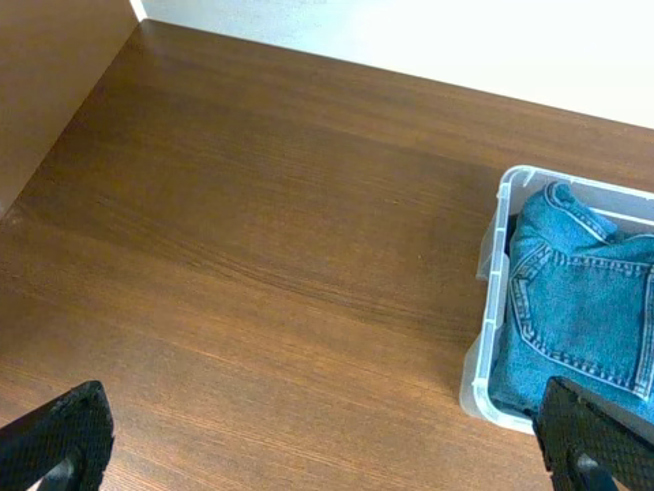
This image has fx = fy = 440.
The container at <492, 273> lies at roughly 17.3 in from the camera.
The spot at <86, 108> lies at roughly 28.1 in from the camera.
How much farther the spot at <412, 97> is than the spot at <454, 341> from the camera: 6.7 in.
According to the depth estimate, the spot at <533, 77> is 26.5 in from the camera.
